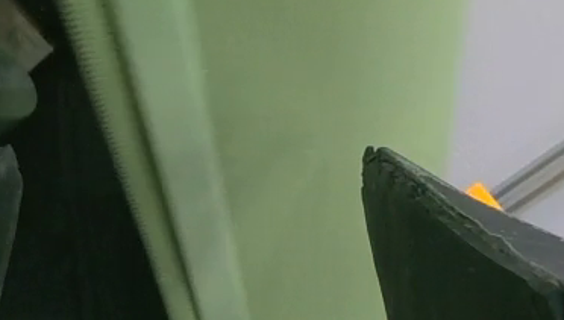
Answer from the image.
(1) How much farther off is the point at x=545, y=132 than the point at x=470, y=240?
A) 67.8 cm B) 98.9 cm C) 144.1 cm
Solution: A
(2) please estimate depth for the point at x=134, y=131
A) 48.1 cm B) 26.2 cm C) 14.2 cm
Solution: C
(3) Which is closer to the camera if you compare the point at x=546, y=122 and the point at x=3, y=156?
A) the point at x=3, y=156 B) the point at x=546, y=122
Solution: A
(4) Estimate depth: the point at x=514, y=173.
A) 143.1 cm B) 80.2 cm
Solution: B
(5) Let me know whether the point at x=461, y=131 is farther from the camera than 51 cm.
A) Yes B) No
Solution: A
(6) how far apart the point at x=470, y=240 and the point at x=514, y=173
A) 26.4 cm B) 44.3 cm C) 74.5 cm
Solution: C
